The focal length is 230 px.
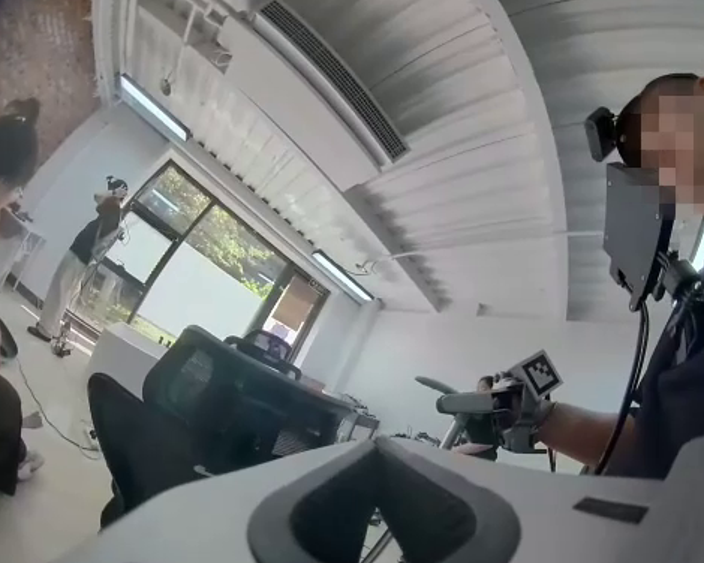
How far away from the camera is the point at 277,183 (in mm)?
3982

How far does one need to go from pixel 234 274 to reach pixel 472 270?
15.505 feet

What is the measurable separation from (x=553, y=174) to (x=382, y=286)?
4.19m

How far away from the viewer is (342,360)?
218.66 inches

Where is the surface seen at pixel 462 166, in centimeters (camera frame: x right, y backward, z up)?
(114.7, -218.4, 128.5)

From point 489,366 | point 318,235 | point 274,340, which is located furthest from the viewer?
point 318,235

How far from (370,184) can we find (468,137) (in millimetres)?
1447

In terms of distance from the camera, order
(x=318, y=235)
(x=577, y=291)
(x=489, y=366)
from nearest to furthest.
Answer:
(x=577, y=291) < (x=489, y=366) < (x=318, y=235)

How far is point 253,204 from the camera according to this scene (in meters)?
4.51

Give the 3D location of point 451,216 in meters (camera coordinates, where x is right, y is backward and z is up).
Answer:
(1.301, -2.812, 0.904)

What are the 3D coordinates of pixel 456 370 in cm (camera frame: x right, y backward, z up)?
(196.2, -373.6, -167.1)

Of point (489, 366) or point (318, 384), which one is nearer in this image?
point (489, 366)

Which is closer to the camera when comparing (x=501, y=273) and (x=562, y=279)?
(x=562, y=279)

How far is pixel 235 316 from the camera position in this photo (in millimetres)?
4638

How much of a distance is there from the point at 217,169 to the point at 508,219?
503.2 cm

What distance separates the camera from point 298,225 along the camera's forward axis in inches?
190.84

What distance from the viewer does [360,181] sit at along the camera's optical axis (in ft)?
8.18

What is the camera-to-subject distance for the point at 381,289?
5.54m

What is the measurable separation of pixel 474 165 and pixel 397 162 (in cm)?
88.3

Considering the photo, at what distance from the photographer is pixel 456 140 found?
1978 millimetres

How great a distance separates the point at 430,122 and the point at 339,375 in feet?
17.36

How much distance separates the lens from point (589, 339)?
2.39m

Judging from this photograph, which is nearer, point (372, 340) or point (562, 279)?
point (562, 279)
